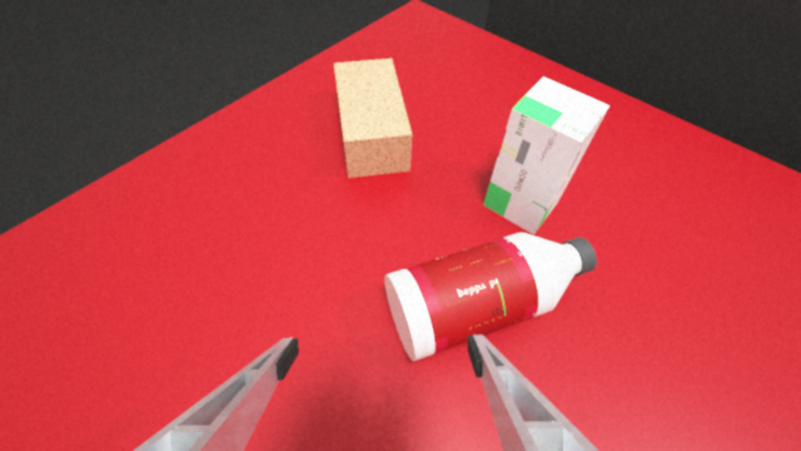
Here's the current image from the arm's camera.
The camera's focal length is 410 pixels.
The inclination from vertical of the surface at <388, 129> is 89 degrees.
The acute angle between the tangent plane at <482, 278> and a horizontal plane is 9 degrees.
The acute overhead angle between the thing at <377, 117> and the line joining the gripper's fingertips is 81 degrees.
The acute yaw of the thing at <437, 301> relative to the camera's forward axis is 68 degrees.
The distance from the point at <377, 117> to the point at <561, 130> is 18.2 cm.
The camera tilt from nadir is 35 degrees.
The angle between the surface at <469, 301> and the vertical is 60 degrees.
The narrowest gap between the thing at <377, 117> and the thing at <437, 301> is 13.0 cm.
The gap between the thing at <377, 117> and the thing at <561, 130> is 8.6 cm.
